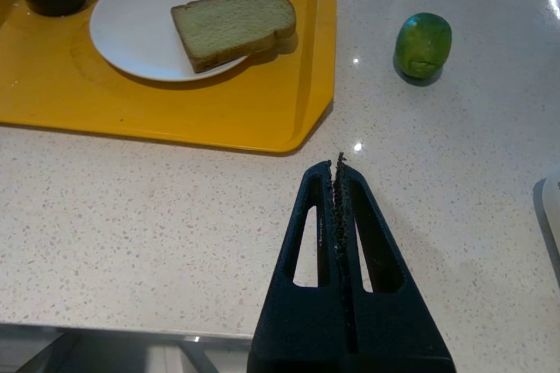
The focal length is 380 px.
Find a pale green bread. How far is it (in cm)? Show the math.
Pixel: (233, 25)
Opposite edges: (181, 39), (295, 14)
Size in the image = sqrt((295 - 181)**2 + (39 - 14)**2) = 117 px
Real size ~ 13.2 cm
Depth = focal length * real size / size in the image = 380 * 13.2 / 117 = 42.9 cm
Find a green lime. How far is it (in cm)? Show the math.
Pixel: (423, 44)
Opposite edges: (397, 39), (449, 53)
Size in the image = sqrt((449 - 397)**2 + (53 - 39)**2) = 54 px
Real size ~ 6.0 cm
Depth = focal length * real size / size in the image = 380 * 6.0 / 54 = 42.2 cm
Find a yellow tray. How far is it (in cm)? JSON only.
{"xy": [94, 107], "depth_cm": 39.4}
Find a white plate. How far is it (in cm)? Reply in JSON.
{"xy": [135, 35], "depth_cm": 43.8}
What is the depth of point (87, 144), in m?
0.374
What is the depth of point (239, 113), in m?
0.408
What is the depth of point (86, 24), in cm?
45.2
